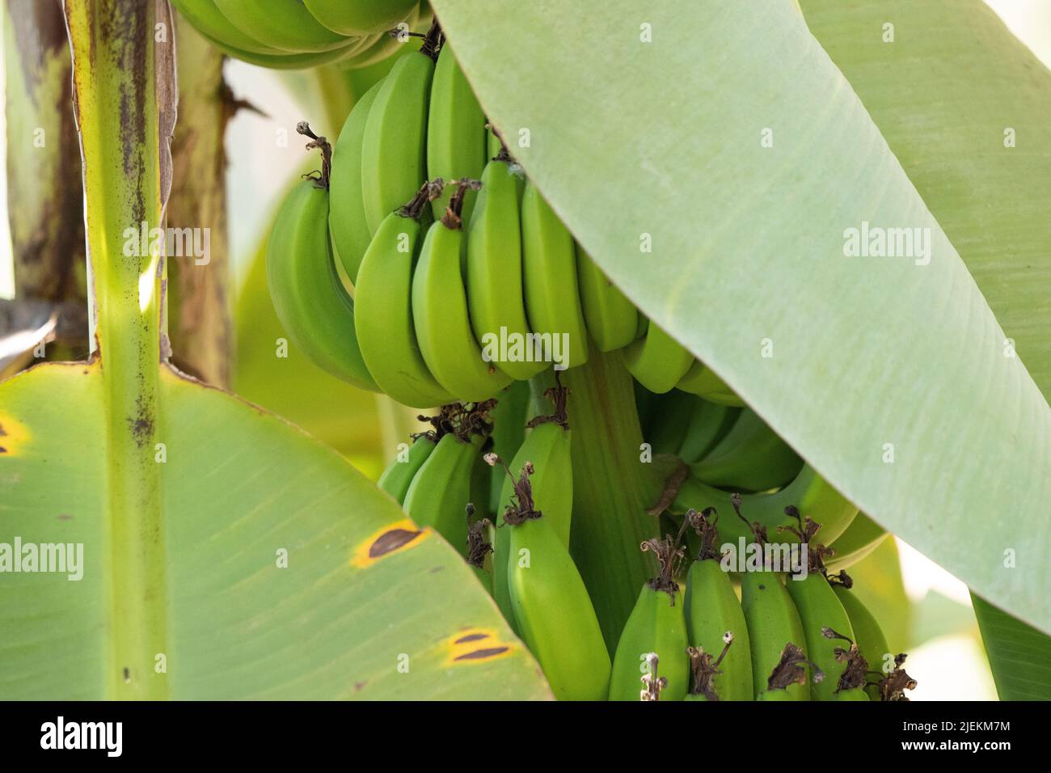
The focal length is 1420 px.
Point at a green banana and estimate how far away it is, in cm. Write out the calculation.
Pixel: (314, 279)
Edge pixels: (297, 128), (332, 373)
Size in the image = √((332 − 297)² + (373 − 128)²) = 247 px
True size ≈ 16.0 cm
Depth = focal length × true size / size in the image = 1420 × 16.0 / 247 = 92.0 cm
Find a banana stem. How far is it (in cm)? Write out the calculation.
Pixel: (608, 489)
Edge pixels: (593, 348), (614, 649)
Size in the image = √((614 − 593)² + (649 − 348)²) = 302 px
True size ≈ 19.2 cm
Depth = focal length × true size / size in the image = 1420 × 19.2 / 302 = 90.3 cm
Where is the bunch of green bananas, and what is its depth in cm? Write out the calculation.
Pixel: (514, 525)
Edge pixels: (304, 126), (824, 699)
Size in the image = √((824 − 304)² + (699 − 126)²) = 774 px
True size ≈ 46.6 cm
Depth = focal length × true size / size in the image = 1420 × 46.6 / 774 = 85.5 cm
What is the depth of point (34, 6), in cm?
96.6
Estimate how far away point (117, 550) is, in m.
0.707
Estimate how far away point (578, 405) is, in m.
0.902
